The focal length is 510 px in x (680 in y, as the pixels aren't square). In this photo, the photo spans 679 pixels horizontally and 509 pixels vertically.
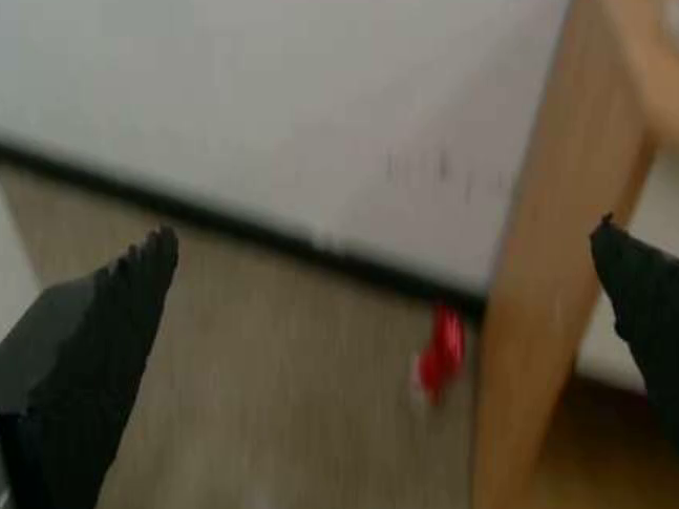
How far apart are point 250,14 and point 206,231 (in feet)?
1.03

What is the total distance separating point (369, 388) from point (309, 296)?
0.535 feet

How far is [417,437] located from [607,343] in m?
0.35

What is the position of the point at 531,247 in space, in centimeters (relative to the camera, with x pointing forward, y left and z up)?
(59.1, -22.3, 0.6)

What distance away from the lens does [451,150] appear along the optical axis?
2.365ft

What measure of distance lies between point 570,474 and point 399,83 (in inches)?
16.86

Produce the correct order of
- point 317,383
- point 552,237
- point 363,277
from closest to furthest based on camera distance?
point 552,237, point 317,383, point 363,277

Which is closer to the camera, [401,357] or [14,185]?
[401,357]

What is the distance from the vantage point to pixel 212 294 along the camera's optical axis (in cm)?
81.6

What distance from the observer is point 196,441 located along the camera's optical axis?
657 mm

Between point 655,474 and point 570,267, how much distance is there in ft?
1.04

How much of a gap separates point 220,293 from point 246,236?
9.9 cm

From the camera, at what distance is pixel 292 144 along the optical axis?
781mm

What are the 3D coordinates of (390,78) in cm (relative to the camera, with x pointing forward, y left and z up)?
(69.5, -7.0, 18.0)

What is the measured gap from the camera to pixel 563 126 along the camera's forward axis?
535mm

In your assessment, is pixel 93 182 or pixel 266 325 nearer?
pixel 266 325

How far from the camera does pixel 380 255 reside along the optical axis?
83.7 centimetres

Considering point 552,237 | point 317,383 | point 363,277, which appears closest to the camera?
point 552,237

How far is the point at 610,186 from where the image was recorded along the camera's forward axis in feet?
1.23

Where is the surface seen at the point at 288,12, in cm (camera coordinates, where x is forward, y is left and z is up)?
(68.9, 6.9, 24.5)

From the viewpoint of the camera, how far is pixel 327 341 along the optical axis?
79.0cm

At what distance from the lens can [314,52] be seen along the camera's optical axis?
705 mm

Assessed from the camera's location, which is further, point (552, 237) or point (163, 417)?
point (163, 417)
